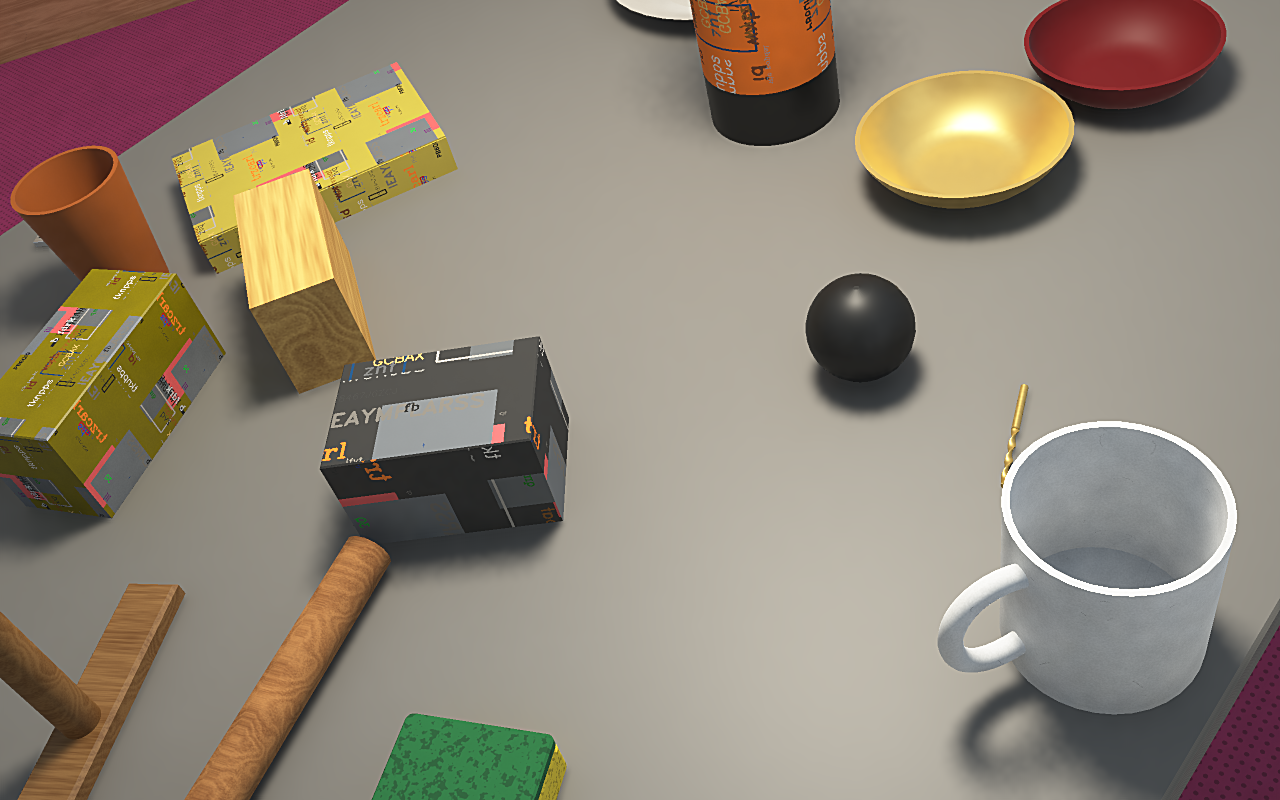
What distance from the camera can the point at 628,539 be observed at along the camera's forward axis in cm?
61.3

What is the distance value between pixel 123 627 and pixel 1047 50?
652 mm

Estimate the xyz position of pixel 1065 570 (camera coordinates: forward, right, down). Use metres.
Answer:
(0.547, 0.190, 0.076)

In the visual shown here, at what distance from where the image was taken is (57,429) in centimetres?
65.4

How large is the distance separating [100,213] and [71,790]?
37.4cm

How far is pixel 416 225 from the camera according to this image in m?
0.832

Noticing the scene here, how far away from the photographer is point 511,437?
1.924ft

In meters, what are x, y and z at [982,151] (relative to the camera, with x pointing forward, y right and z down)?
(0.758, 0.212, -0.154)

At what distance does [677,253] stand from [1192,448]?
356 millimetres

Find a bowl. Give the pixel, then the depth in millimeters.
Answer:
[1123,49], 800 millimeters

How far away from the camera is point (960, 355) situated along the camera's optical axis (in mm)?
652

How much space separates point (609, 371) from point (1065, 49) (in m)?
0.379

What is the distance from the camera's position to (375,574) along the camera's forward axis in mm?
611

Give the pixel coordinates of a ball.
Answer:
(860,327)

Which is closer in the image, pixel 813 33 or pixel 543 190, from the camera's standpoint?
pixel 813 33

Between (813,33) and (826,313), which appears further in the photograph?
(813,33)

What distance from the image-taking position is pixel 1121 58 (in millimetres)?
794

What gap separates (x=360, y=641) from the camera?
604 mm

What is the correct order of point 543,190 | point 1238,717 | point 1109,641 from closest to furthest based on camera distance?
point 1109,641
point 543,190
point 1238,717
